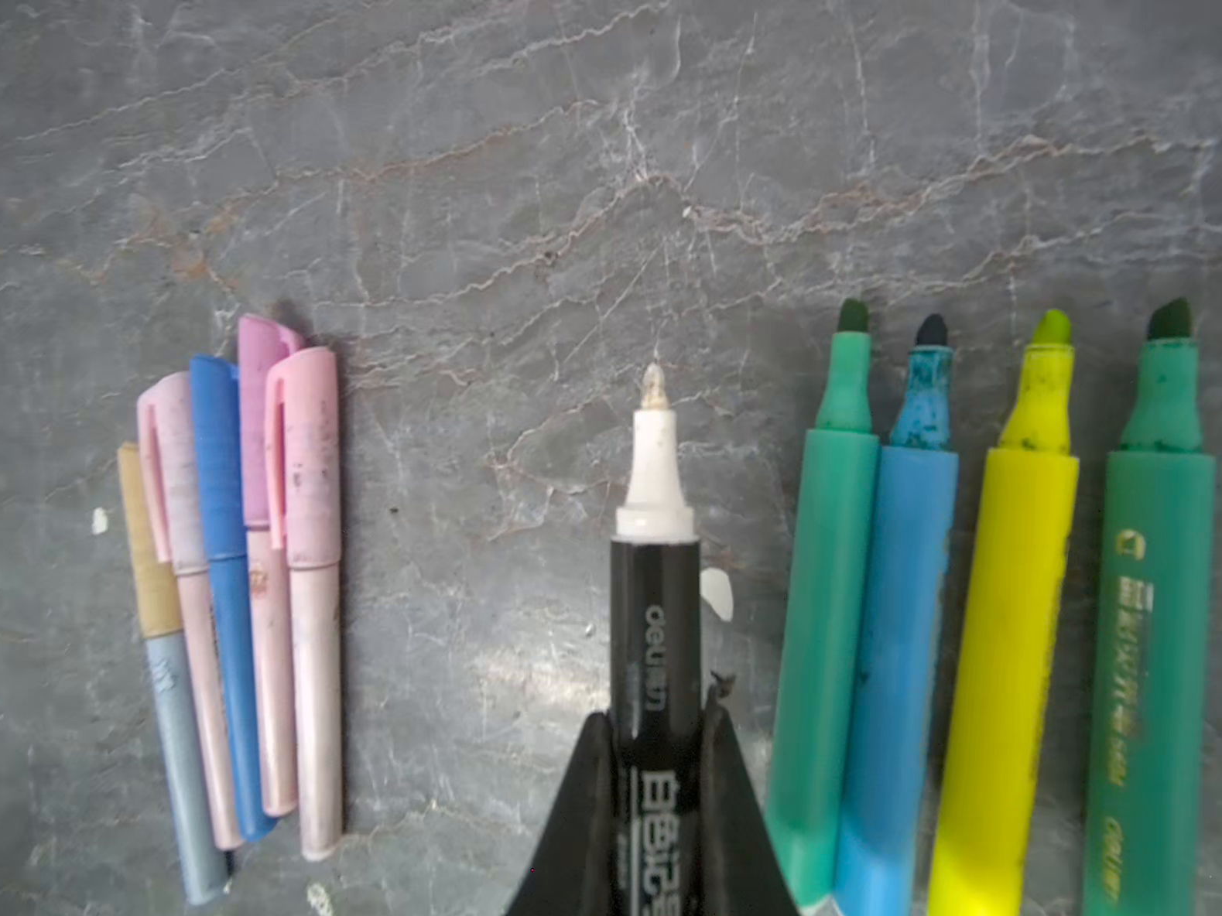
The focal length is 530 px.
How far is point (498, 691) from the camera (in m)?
0.144
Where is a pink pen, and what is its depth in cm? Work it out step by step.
Pixel: (302, 401)
Opposite edges: (299, 351), (311, 860)
Span in pixels = √((311 - 299)² + (860 - 351)²) = 509 px
Actual span ≈ 13.6 cm
Distance from the camera = focal length × actual span / span in pixels = 530 × 13.6 / 509 = 14.2 cm
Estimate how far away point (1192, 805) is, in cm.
9.2
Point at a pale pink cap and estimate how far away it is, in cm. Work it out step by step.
Pixel: (167, 439)
Opposite edges: (160, 380), (179, 574)
Span in pixels = √((179 - 160)² + (574 - 380)²) = 195 px
Actual span ≈ 5.6 cm
Distance from the camera = focal length × actual span / span in pixels = 530 × 5.6 / 195 = 15.2 cm
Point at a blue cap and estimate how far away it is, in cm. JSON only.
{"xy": [213, 375], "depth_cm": 15.7}
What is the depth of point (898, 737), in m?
0.105
